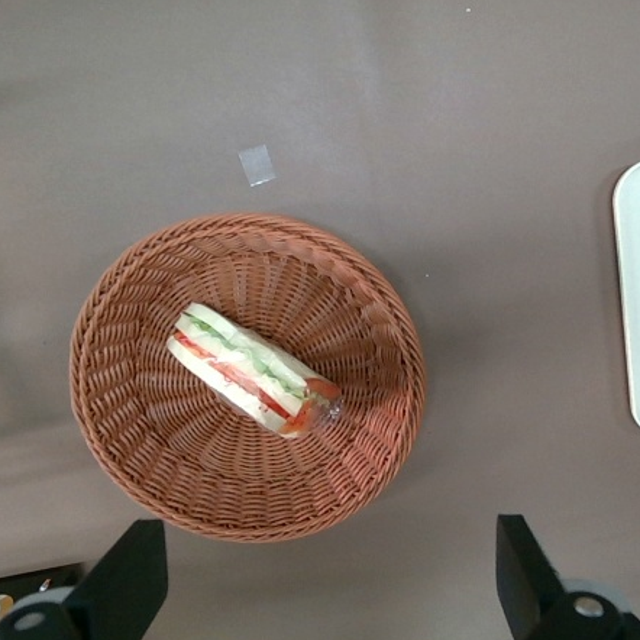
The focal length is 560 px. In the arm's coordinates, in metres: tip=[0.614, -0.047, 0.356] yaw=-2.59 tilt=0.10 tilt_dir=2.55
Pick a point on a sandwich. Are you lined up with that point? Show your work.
Sandwich: pixel (254, 372)
Spot straight below the gripper: (337, 282)
Offset right in the picture ≈ -0.063 m
Offset up in the picture ≈ -0.053 m
Picture right, in the arm's axes = (cos(yaw), sin(yaw)) = (cos(-2.59), sin(-2.59)) = (-0.852, -0.524)
Picture up, in the arm's axes = (-sin(yaw), cos(yaw)) = (0.524, -0.852)
Move = offset right × picture right + offset up × picture up = -0.063 × (-0.852, -0.524) + (-0.053) × (0.524, -0.852) = (0.026, 0.078) m
New position = tip + move = (0.614, -0.047) + (0.026, 0.078) = (0.640, 0.031) m
Length of the move = √(0.026² + 0.078²) = 0.082 m
Lined up (within 0.02 m)? 0.082 ≥ 0.02, so no
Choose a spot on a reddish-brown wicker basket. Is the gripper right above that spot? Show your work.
Reddish-brown wicker basket: pixel (149, 455)
Spot straight below the gripper: (337, 282)
Offset right in the picture ≈ -0.174 m
Offset up in the picture ≈ -0.156 m
Picture right, in the arm's axes = (cos(yaw), sin(yaw)) = (cos(-2.59), sin(-2.59)) = (-0.852, -0.524)
Picture up, in the arm's axes = (-sin(yaw), cos(yaw)) = (0.524, -0.852)
Move = offset right × picture right + offset up × picture up = -0.174 × (-0.852, -0.524) + (-0.156) × (0.524, -0.852) = (0.067, 0.224) m
New position = tip + move = (0.614, -0.047) + (0.067, 0.224) = (0.681, 0.177) m
Length of the move = √(0.067² + 0.224²) = 0.234 m
Lined up (within 0.02 m)? 0.234 ≥ 0.02, so no
